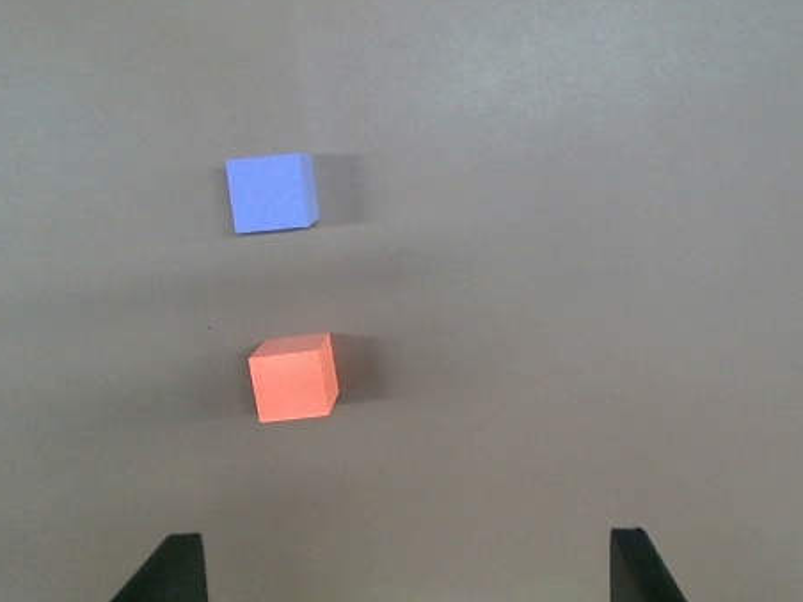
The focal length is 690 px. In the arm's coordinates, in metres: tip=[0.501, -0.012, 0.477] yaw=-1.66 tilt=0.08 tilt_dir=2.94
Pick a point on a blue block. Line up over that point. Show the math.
Blue block: pixel (269, 187)
Going straight down, the gripper lands at: (441, 255)
Error right in the image ≈ -0.137 m
Error up in the image ≈ 0.066 m
Image right, in the arm's axes = (cos(yaw), sin(yaw)) = (cos(-1.66), sin(-1.66)) = (-0.089, -0.996)
Image up, in the arm's axes = (-sin(yaw), cos(yaw)) = (0.996, -0.089)
Move = error right * image right + error up * image up = -0.137 * (-0.089, -0.996) + 0.066 * (0.996, -0.089) = (0.078, 0.131) m
Target = tip + move = (0.501, -0.012) + (0.078, 0.131) = (0.579, 0.119) m
Distance to move = sqrt(0.078^2 + 0.131^2) = 0.152 m
Lined up already (within 0.02 m)? 0.152 >= 0.02, so no
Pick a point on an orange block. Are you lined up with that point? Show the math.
Orange block: pixel (294, 368)
Going straight down, the gripper lands at: (441, 255)
Error right in the image ≈ -0.127 m
Error up in the image ≈ -0.088 m
Image right, in the arm's axes = (cos(yaw), sin(yaw)) = (cos(-1.66), sin(-1.66)) = (-0.089, -0.996)
Image up, in the arm's axes = (-sin(yaw), cos(yaw)) = (0.996, -0.089)
Move = error right * image right + error up * image up = -0.127 * (-0.089, -0.996) + (-0.088) * (0.996, -0.089) = (-0.076, 0.134) m
Target = tip + move = (0.501, -0.012) + (-0.076, 0.134) = (0.425, 0.122) m
Distance to move = sqrt((-0.076)^2 + 0.134^2) = 0.154 m
Lined up (within 0.02 m)? 0.154 >= 0.02, so no
